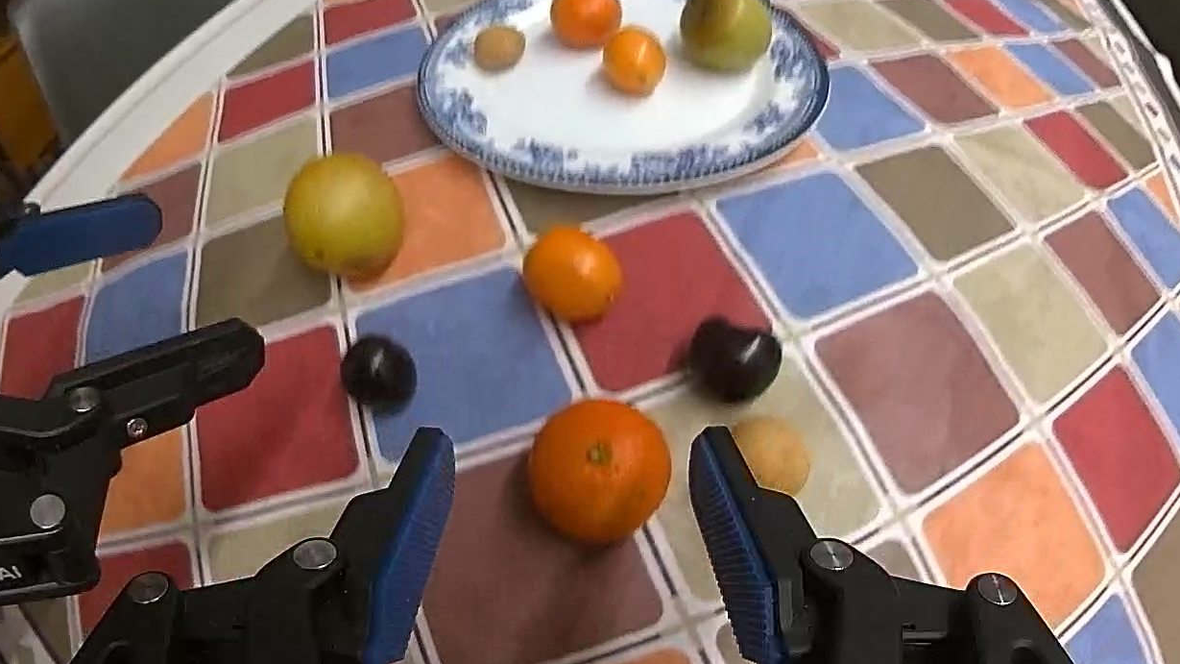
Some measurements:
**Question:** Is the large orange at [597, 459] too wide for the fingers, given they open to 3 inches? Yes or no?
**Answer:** no

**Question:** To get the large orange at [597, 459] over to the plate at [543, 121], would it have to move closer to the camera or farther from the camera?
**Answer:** farther

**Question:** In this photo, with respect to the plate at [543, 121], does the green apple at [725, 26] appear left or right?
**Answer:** right

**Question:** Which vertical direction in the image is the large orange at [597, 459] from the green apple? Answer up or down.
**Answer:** down

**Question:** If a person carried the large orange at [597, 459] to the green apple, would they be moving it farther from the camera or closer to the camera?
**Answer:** farther

